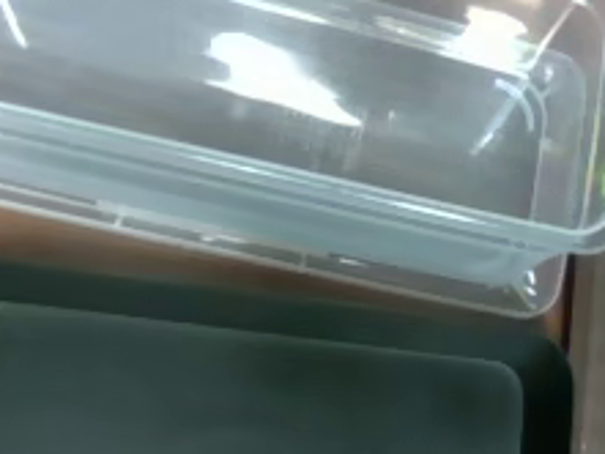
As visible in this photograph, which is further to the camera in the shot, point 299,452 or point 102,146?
point 299,452

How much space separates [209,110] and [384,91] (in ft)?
0.278

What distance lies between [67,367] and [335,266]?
0.410 feet

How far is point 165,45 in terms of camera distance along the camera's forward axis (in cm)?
44.5

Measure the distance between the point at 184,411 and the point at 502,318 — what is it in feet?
0.493

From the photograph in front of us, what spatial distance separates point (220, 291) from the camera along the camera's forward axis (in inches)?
15.72

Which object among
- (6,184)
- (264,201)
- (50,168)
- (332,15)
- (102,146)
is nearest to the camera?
(102,146)

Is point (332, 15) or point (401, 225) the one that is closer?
point (401, 225)

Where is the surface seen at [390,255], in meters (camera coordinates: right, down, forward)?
(0.039, 0.013, 0.394)

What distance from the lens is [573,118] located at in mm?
413

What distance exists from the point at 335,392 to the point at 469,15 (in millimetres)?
186

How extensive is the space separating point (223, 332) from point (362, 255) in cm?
7.1

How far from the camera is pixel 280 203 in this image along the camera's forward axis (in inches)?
13.90

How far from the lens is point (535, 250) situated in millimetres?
335

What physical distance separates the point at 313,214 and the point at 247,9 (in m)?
0.141

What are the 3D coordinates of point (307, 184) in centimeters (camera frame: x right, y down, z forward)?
(0.3, -1.4, 32.1)

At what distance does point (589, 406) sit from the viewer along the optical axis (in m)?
0.396

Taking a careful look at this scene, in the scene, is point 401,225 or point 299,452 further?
point 299,452

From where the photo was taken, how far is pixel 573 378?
15.24 inches

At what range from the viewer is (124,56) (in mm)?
441

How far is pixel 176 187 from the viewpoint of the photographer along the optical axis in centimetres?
36.4

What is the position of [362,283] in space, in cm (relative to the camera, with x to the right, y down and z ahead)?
(2.8, 2.6, 40.9)

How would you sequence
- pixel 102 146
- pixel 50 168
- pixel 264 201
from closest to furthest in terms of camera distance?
pixel 102 146
pixel 264 201
pixel 50 168
